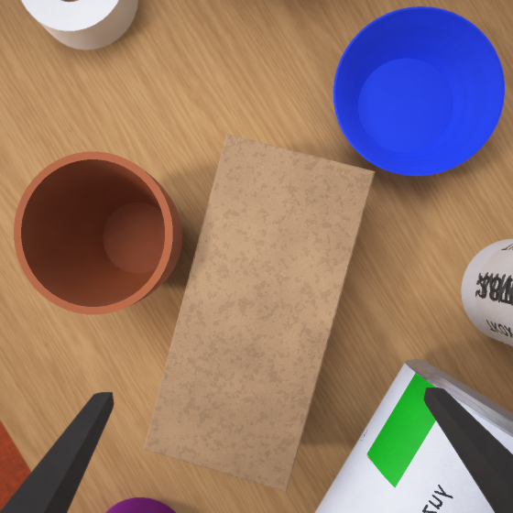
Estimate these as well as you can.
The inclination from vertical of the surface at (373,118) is 90°.
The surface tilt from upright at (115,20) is 0°.
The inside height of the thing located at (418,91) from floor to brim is 0.018 m.
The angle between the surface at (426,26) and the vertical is 42°.
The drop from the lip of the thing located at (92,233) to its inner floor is 0.054 m.
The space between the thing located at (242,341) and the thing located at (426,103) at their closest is 0.009 m.
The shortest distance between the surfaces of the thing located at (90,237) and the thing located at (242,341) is 0.008 m.
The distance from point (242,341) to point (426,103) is 0.172 m.
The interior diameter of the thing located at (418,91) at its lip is 0.088 m.
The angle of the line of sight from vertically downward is 3°.
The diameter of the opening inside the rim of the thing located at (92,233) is 0.068 m.
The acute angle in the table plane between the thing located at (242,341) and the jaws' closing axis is 75°.
